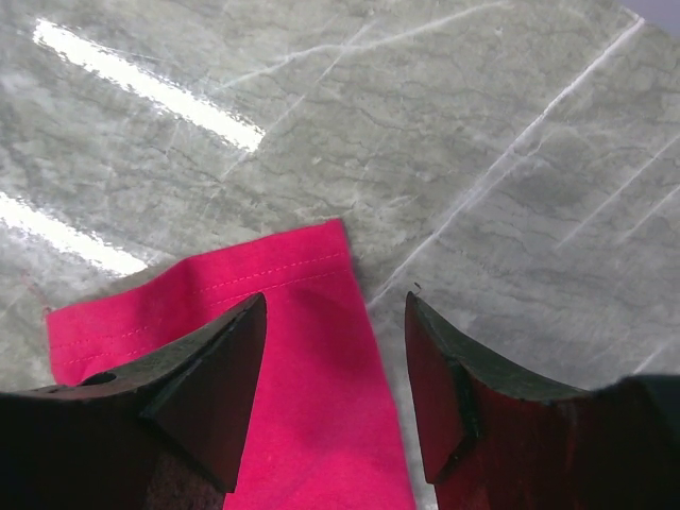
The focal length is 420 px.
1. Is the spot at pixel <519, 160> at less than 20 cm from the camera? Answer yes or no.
Yes
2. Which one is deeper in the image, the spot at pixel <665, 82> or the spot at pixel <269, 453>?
The spot at pixel <269, 453>
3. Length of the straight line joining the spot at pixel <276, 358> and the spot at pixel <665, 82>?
Approx. 18.8 cm
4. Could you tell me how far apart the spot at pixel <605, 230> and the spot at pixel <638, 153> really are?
Approx. 3.2 cm
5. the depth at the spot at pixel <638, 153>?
Approx. 16.4 cm
